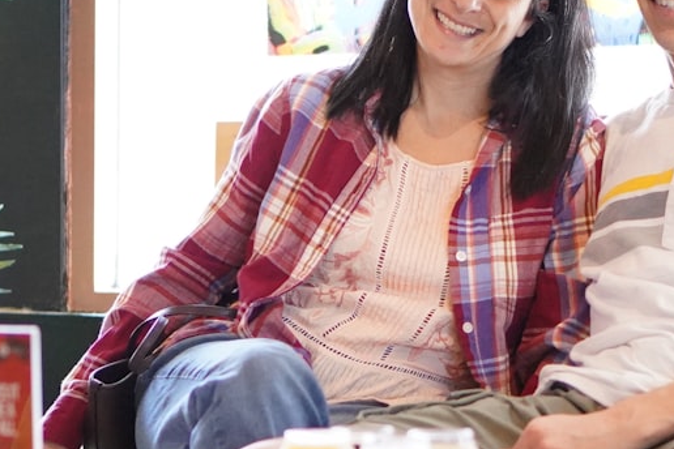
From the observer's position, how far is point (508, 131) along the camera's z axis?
2453 millimetres

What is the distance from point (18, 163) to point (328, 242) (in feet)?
4.53

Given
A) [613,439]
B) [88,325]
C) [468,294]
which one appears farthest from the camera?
[88,325]

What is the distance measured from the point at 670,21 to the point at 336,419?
2.38 ft

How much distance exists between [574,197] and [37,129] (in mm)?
1566

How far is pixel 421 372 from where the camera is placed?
2.35 metres

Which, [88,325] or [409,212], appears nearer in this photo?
[409,212]

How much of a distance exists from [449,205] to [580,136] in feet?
0.78

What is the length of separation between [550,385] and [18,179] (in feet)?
5.80

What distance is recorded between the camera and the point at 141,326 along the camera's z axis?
247 centimetres

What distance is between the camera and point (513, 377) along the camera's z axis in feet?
7.85

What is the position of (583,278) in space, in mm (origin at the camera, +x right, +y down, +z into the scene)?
(351, 77, 2289)

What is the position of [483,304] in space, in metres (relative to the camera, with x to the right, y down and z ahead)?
(0.21, 0.12, 2.35)

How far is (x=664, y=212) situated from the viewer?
7.09 feet

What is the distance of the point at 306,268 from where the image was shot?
2419 mm

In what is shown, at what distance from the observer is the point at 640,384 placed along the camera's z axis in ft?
6.71

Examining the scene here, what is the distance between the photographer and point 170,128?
3.54 meters

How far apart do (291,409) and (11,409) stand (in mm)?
588

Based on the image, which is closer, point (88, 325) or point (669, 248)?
point (669, 248)

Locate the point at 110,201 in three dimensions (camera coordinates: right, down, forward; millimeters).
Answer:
(-501, -50, 3599)

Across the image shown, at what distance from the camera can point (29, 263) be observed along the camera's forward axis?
3592 millimetres

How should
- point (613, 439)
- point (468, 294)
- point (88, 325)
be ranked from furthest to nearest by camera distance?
point (88, 325), point (468, 294), point (613, 439)

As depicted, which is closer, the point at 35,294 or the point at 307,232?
the point at 307,232
